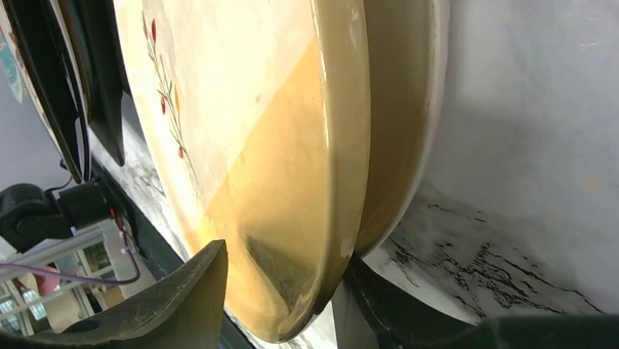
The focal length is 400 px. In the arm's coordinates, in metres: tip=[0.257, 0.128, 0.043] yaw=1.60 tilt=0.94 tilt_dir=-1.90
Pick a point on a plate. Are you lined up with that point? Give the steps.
Plate: pixel (244, 41)
Going straight down, the gripper lands at: (286, 246)
Error right in the picture: about -0.035 m
Error up in the picture: about 0.066 m
Picture right, in the arm's axes = (cos(yaw), sin(yaw)) = (cos(1.60), sin(1.60)) = (-0.029, 1.000)
Picture up, in the arm's axes = (-sin(yaw), cos(yaw)) = (-1.000, -0.029)
Move = error right * picture right + error up * picture up = -0.035 * (-0.029, 1.000) + 0.066 * (-1.000, -0.029) = (-0.065, -0.037) m
New position = tip + move = (0.257, 0.128) + (-0.065, -0.037) = (0.192, 0.091) m
Distance to move = sqrt((-0.065)^2 + (-0.037)^2) = 0.075 m
Lined up (within 0.02 m)? 0.075 >= 0.02, so no
